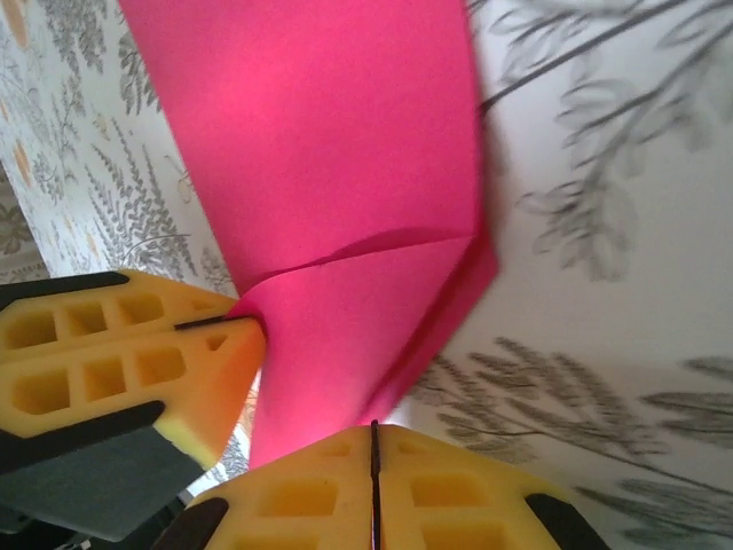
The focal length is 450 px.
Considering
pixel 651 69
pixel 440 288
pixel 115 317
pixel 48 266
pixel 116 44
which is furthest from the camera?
pixel 48 266

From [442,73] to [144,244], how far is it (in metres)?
0.175

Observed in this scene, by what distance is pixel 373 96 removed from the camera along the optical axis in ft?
0.233

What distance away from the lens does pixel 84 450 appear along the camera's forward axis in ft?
0.287

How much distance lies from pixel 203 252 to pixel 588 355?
0.408ft

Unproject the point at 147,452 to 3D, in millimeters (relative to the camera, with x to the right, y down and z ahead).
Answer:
(-50, 40, 99)

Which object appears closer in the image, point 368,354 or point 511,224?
point 511,224

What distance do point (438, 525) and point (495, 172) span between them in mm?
47

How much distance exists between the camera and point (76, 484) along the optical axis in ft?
0.304

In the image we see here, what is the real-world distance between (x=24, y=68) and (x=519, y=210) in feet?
1.019

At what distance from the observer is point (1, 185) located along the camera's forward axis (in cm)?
57.3

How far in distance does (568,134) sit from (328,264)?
55mm

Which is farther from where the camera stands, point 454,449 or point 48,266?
point 48,266

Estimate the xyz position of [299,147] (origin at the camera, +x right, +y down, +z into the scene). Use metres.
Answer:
(-0.014, -0.025, 0.089)

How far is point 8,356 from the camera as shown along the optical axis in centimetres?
9.7

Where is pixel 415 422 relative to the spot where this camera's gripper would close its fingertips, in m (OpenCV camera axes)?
(0.008, -0.004, 0.002)

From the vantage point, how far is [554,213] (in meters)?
0.058

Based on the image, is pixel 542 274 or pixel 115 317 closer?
pixel 542 274

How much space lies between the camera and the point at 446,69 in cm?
6.1

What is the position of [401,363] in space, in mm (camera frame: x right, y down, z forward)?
(6, 18, 88)

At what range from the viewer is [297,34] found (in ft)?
0.256

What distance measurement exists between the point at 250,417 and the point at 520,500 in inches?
5.22

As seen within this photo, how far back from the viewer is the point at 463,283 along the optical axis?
0.072m

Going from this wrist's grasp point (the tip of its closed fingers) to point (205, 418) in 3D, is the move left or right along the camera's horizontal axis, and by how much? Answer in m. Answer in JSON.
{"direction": "left", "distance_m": 0.041}

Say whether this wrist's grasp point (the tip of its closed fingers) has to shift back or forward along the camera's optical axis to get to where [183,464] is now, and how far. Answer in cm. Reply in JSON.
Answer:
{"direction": "forward", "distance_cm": 1.8}

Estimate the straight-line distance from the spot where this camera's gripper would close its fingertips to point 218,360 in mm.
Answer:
45

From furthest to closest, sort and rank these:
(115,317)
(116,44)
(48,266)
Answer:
(48,266) > (116,44) > (115,317)
